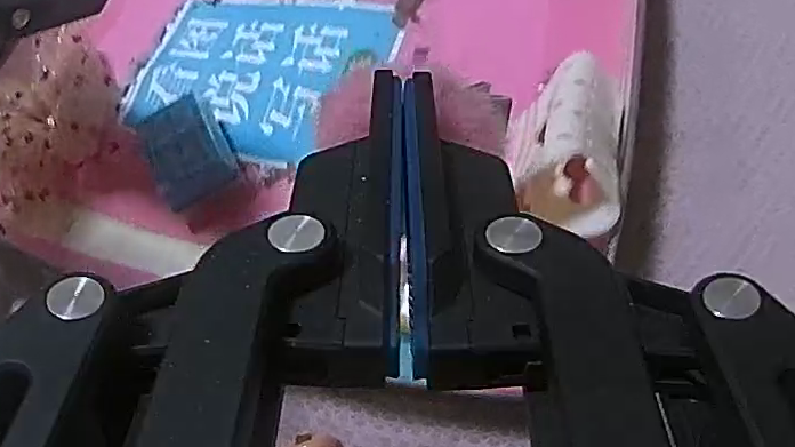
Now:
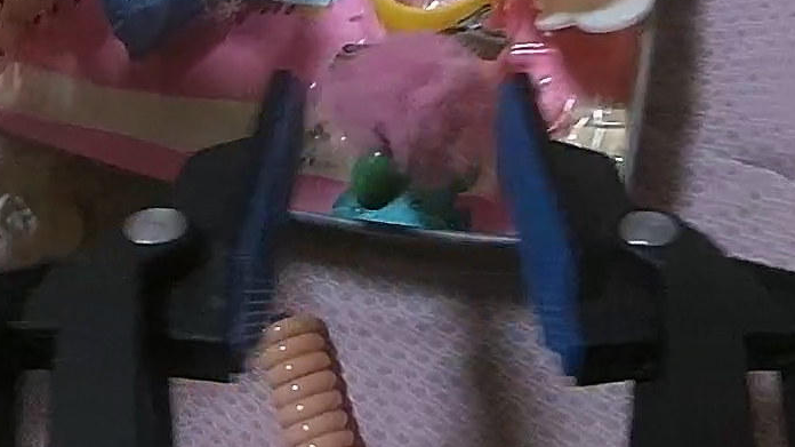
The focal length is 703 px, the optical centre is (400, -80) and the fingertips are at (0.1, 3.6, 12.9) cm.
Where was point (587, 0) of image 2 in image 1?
[567, 206]
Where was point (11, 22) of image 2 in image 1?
[55, 163]
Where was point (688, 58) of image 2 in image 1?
[647, 251]
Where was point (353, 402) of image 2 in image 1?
out of view
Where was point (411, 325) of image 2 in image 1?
[413, 446]
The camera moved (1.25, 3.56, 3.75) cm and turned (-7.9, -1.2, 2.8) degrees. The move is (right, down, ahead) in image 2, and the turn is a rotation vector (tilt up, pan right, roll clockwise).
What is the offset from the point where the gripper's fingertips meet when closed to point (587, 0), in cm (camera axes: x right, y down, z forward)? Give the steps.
In image 1: (567, 206)
Lens distortion: too large to triangulate
Estimated depth ≈ 15.5 cm
Right of the camera ≈ 4.3 cm
Down from the camera ≈ 1.8 cm
Offset = (right, down, depth) − fingertips = (4.3, 1.8, 15.5) − (0.1, 3.6, 12.9) = (4.2, -1.8, 2.6) cm
Between the fingers? no
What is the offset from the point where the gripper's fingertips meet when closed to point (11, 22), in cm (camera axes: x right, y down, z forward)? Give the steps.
In image 1: (55, 163)
Lens distortion: noticeable, but triangulation still works here
Without the rotation = (55, 163) rotated by (7.9, 1.2, -2.8) degrees = (95, 72)
Shift in x = 95 − 11 = 84 px
Pixels from centre = 95 − 400 = -305 px
Depth = (focal length × move right − pixels from centre × move ahead) ÷ shift = (703 × 1.25 − (-305) × 3.75) ÷ 84 = (878.75 − (-1143.75)) ÷ 84 = 2022.5 ÷ 84 = 24.1 cm
Right of the camera ≈ -15.1 cm
Down from the camera ≈ 4.0 cm
Offset = (right, down, depth) − fingertips = (-15.1, 4.0, 24.1) − (0.1, 3.6, 12.9) = (-15.2, 0.4, 11.2) cm
Between the fingers? no
